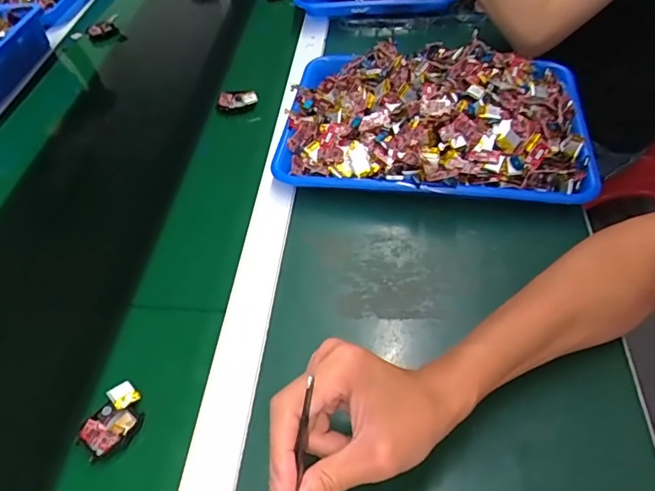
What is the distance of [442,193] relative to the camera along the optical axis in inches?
20.12

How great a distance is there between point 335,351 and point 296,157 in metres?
0.31

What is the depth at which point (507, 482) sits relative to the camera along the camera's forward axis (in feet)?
1.19

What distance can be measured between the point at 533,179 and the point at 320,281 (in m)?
0.23

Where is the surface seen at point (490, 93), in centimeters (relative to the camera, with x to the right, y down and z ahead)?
(17.4, -16.2, 54.4)

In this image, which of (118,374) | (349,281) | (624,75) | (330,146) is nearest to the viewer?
(118,374)

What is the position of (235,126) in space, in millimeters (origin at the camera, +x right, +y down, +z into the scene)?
(-120, -155, 671)

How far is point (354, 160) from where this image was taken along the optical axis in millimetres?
535

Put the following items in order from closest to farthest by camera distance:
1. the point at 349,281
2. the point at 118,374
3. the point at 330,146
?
the point at 118,374, the point at 349,281, the point at 330,146

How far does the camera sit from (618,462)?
361 mm

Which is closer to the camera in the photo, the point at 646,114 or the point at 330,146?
the point at 330,146

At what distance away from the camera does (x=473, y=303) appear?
45.3 cm

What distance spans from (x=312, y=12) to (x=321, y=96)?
0.819ft

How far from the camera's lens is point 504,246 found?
1.632 feet

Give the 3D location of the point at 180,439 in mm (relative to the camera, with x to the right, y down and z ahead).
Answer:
(-119, 156, 412)

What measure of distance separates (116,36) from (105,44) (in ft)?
0.07

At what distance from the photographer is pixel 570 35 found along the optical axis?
681 millimetres

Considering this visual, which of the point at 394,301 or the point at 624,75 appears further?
the point at 624,75

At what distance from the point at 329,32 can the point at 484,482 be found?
0.66 meters

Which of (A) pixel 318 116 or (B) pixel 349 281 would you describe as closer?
(B) pixel 349 281

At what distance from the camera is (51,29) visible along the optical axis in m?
0.83

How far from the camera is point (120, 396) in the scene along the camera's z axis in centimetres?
41.1

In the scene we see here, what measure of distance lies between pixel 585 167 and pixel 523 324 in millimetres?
233
